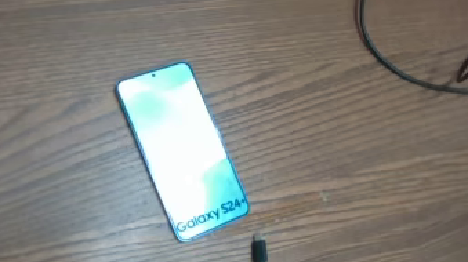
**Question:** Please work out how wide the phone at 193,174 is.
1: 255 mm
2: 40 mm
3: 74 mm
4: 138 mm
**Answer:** 3

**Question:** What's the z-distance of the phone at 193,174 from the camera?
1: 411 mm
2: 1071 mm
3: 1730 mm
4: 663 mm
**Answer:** 1

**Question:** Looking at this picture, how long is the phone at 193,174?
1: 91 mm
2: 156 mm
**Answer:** 2

